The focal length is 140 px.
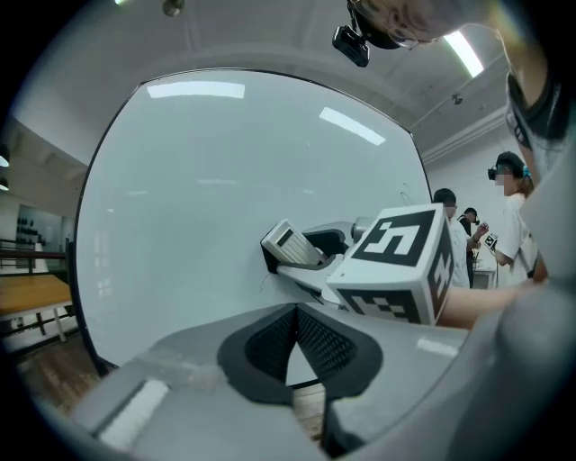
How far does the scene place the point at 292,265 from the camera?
7.16 inches

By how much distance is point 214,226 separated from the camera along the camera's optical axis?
0.206 metres

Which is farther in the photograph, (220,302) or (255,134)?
(255,134)

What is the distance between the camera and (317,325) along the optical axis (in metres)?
0.074

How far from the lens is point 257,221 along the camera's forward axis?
227mm

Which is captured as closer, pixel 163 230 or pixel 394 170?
pixel 163 230

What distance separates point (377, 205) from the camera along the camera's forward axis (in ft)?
0.987

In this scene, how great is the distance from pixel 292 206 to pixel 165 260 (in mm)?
240

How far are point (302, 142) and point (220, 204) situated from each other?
0.716ft

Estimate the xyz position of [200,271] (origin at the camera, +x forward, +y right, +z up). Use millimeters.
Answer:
(192, -143, -64)

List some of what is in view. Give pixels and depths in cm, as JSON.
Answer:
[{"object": "eraser", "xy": [291, 245], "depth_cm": 19.9}]

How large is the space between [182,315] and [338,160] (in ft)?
1.463

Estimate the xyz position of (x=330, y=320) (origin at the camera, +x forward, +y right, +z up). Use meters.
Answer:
(0.071, 0.025, -0.054)

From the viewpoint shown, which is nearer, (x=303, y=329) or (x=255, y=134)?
(x=303, y=329)

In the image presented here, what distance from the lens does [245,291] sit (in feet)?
0.680

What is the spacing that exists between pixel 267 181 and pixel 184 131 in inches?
8.21

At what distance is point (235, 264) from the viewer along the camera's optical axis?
209 mm

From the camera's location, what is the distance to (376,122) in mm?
359
